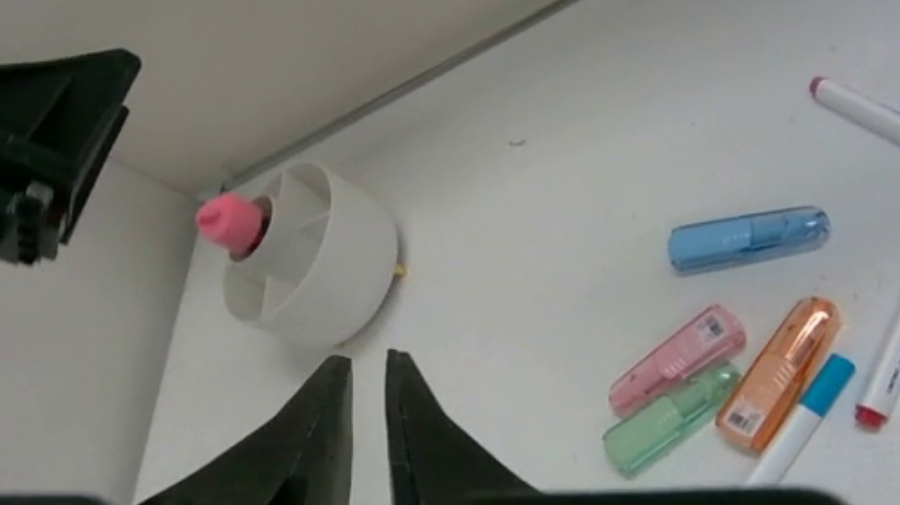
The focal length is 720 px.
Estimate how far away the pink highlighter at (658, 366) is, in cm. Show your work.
Physical span ~ 8.4 cm
Edges: (609, 395), (738, 321)
Apparent span = sqrt((738 - 609)**2 + (395 - 321)**2) = 149 px
Distance from the camera = focal length * physical span / apparent span = 720 * 8.4 / 149 = 40.6 cm
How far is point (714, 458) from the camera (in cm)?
37.6
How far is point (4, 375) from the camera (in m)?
0.776
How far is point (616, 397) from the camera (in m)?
0.423
